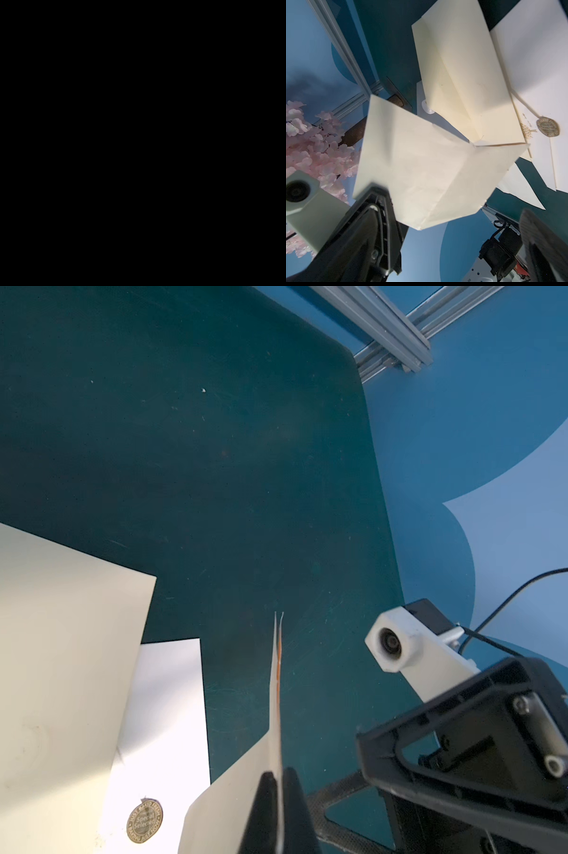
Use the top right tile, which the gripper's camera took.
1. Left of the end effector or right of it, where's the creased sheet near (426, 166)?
left
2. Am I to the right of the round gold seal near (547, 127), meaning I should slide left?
no
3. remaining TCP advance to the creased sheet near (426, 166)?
about 2.3 centimetres
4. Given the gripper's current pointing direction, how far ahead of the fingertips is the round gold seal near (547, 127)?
about 9.7 centimetres
